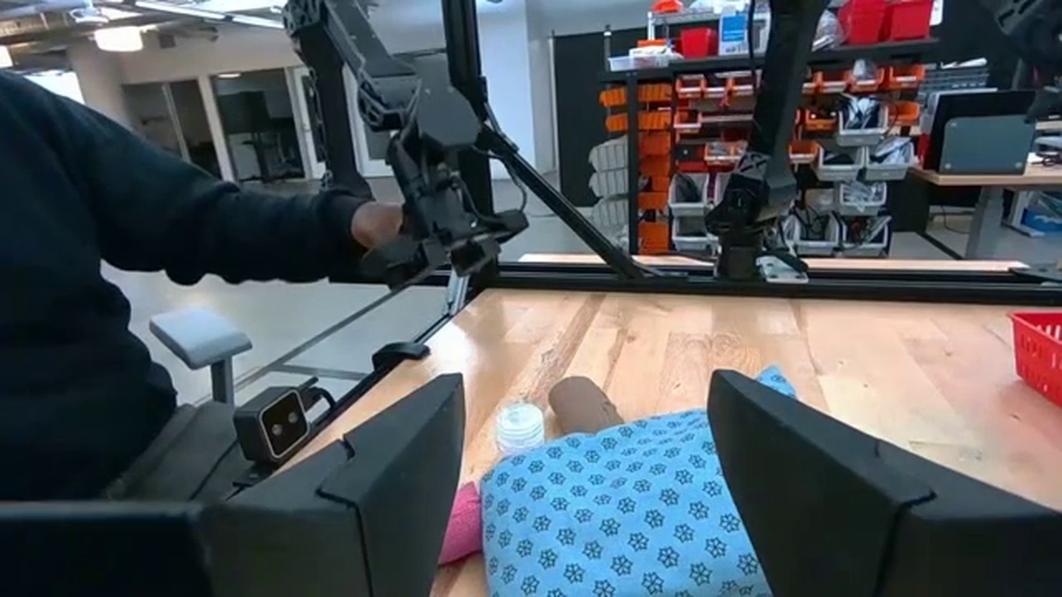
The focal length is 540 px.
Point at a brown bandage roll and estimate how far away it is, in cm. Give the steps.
Position in the image: (584, 412)
Edge pixels: (555, 413), (606, 397)
Apparent size = √((606 - 555)² + (413 - 397)²) = 53 px
True size ≈ 4.2 cm
Distance from the camera = focal length · true size / apparent size = 540 · 4.2 / 53 = 42.8 cm
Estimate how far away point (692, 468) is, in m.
0.29
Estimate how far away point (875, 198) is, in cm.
197.5
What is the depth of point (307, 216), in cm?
54.0
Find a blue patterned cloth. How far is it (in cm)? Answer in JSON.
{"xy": [614, 521], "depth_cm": 27.1}
